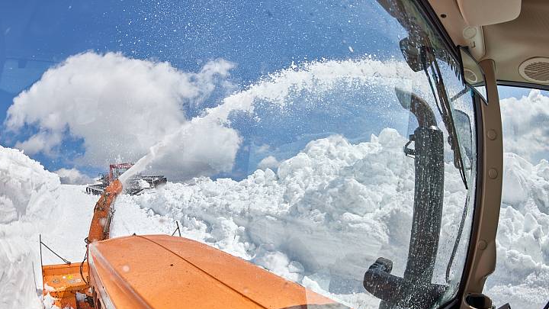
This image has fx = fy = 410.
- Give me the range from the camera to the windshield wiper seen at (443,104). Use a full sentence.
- The depth of the windshield wiper seen at (443,104) is 4.7 ft.
